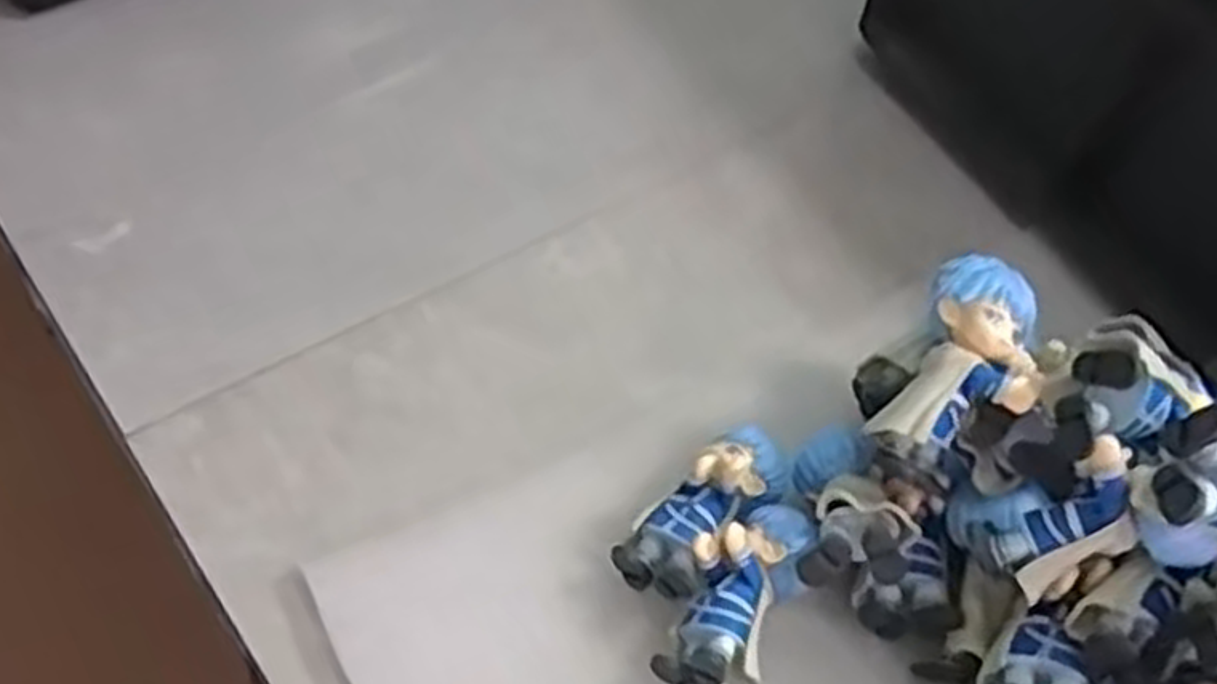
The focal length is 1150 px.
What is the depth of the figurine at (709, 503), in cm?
34.3
